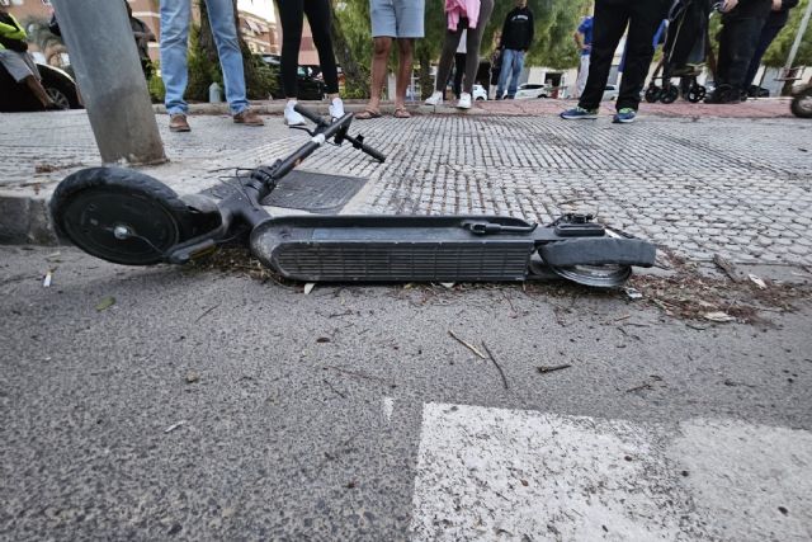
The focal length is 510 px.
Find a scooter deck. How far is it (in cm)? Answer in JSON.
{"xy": [393, 249], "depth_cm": 89.0}
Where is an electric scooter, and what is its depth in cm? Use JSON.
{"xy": [330, 243], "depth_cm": 87.9}
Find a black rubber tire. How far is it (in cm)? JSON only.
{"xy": [124, 194], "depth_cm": 85.7}
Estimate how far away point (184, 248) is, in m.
0.892
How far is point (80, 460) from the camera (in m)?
0.650
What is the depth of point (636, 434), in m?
0.687
